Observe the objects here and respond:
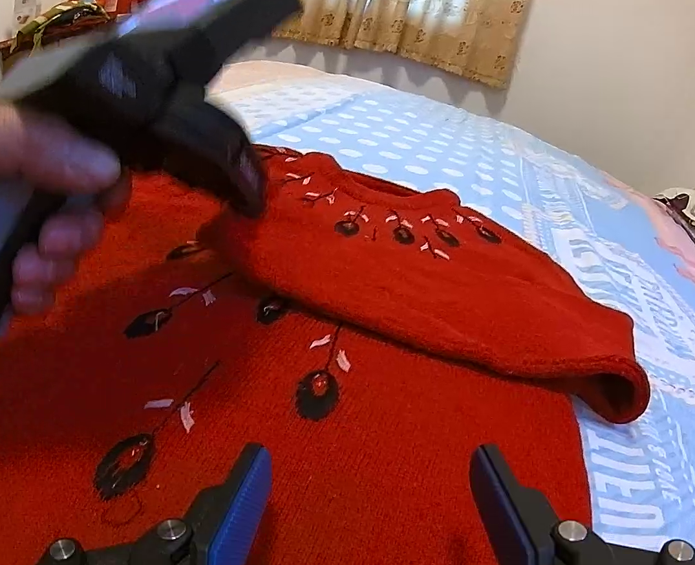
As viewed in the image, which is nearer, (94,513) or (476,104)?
(94,513)

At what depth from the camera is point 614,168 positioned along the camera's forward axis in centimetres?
177.8

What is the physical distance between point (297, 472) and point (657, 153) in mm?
2421

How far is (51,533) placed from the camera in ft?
0.279

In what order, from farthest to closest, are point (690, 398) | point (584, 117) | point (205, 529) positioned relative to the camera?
point (584, 117)
point (690, 398)
point (205, 529)

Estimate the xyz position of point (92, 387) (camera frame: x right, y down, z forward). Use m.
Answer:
(-0.114, 0.041, 0.145)

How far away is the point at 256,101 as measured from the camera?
2.240ft

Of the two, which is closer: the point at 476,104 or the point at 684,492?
the point at 684,492

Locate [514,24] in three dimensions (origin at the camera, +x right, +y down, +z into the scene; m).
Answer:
(0.799, -1.355, 1.574)

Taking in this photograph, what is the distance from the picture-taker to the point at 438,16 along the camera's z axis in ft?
5.515

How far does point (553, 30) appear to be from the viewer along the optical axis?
155.0cm

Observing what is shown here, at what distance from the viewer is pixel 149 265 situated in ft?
0.766

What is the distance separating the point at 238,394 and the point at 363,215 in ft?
0.759

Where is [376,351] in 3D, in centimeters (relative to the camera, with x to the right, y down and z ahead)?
(1.5, 3.5, 20.2)

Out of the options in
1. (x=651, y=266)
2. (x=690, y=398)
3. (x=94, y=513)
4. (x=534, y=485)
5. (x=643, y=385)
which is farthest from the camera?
(x=651, y=266)

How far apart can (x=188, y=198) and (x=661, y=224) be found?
3.340ft

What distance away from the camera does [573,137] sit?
5.902 ft

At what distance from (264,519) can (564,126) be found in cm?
226.1

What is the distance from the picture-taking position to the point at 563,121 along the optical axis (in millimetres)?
1782

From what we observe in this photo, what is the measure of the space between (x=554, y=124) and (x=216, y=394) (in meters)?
2.216

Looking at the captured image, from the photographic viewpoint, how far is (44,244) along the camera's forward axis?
0.111m

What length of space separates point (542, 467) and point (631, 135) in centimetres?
227.2

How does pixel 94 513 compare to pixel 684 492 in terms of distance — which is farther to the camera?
pixel 684 492
